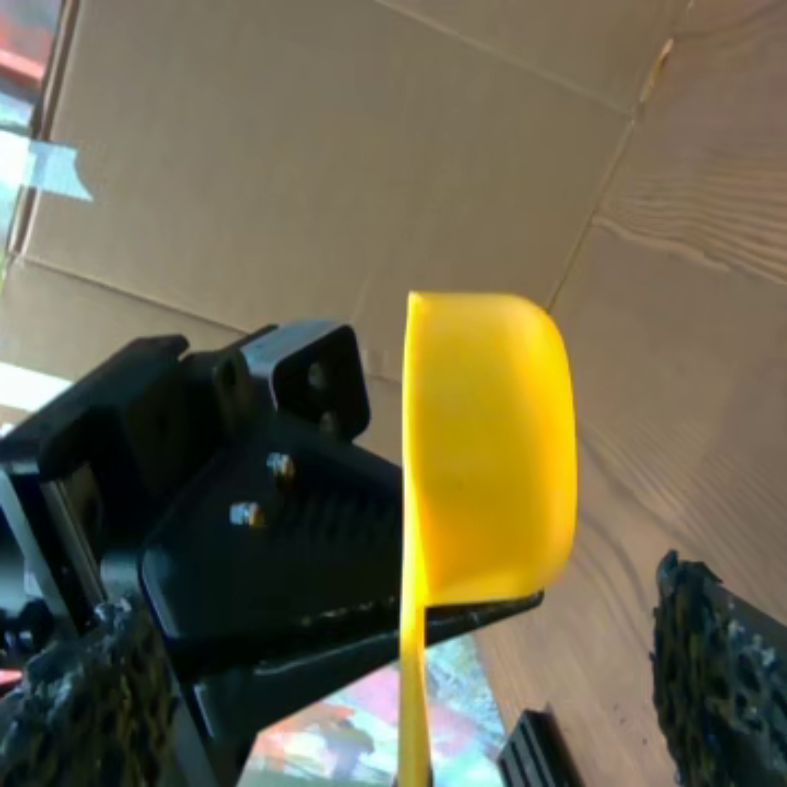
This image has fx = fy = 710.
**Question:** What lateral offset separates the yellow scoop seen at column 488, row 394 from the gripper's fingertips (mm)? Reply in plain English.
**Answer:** Relative to the jaws, the side-to-side position of the yellow scoop seen at column 488, row 394 is 18 mm to the right.

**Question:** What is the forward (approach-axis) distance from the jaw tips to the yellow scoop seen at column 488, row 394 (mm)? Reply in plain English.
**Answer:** Looking down the gripper's axis, the fingertips are behind the yellow scoop seen at column 488, row 394 by 36 mm.

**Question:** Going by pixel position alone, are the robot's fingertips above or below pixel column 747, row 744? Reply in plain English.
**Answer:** In the image, the robot's fingertips are above pixel column 747, row 744.

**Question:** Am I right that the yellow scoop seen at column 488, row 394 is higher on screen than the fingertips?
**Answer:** Yes.

